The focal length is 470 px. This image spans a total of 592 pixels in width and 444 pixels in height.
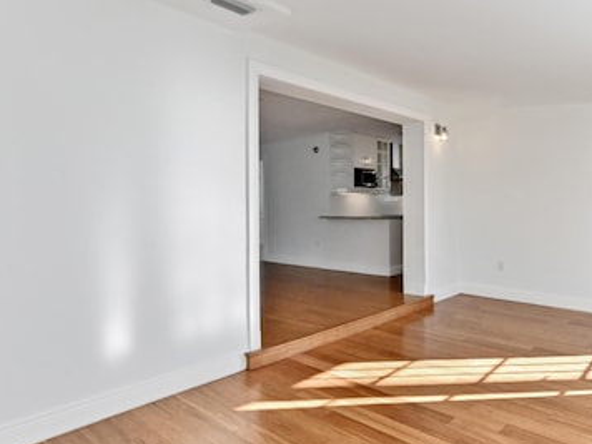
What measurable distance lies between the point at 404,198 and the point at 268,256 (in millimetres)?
3784

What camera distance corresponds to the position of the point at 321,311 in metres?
4.60

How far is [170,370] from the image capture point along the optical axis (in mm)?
2880

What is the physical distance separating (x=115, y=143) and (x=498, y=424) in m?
2.50

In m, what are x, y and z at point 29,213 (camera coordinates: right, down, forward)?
(-1.25, -0.04, 2.34)

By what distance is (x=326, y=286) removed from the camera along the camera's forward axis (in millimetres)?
5921

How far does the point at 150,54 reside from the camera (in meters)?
2.78

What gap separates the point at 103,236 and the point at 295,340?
5.52ft

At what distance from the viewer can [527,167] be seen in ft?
17.0

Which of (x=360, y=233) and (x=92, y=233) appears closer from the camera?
(x=92, y=233)

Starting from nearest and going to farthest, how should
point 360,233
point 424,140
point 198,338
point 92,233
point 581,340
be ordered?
1. point 92,233
2. point 198,338
3. point 581,340
4. point 424,140
5. point 360,233

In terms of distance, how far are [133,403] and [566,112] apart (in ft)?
16.0

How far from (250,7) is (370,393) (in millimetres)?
2381

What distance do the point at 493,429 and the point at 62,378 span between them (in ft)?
7.09

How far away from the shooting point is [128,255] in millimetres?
2692

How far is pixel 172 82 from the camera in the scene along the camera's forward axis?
2.89m

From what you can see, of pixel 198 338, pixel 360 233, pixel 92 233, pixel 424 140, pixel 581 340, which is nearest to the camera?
pixel 92 233

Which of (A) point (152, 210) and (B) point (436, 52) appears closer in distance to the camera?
(A) point (152, 210)

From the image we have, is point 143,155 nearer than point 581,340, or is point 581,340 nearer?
point 143,155

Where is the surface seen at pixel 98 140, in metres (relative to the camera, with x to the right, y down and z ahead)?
(-1.02, -0.43, 2.57)

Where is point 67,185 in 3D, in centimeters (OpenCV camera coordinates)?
(-113, -18, 246)

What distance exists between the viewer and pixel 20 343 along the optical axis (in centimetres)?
231

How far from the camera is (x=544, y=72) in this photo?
3703 millimetres
